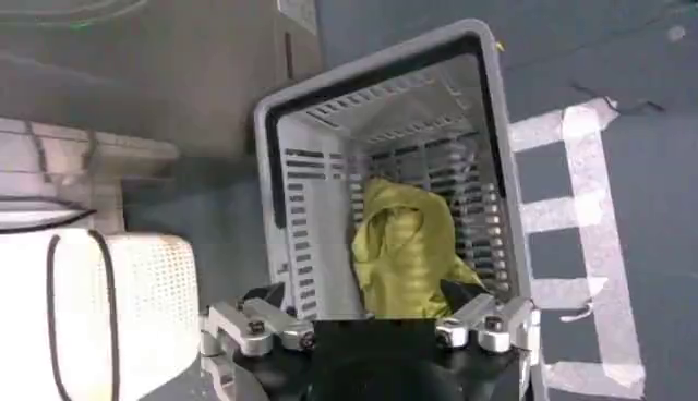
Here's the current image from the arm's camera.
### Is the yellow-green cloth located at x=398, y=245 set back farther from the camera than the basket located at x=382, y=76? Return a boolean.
True

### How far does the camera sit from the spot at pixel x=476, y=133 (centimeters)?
52.8 centimeters from the camera.

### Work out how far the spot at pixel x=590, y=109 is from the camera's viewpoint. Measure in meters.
Looks like 0.479 meters.

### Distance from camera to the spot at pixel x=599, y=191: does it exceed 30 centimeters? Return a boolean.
True

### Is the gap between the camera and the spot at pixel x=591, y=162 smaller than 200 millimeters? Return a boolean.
False

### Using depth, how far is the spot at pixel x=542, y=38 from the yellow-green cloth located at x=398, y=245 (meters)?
It's about 0.357 meters.

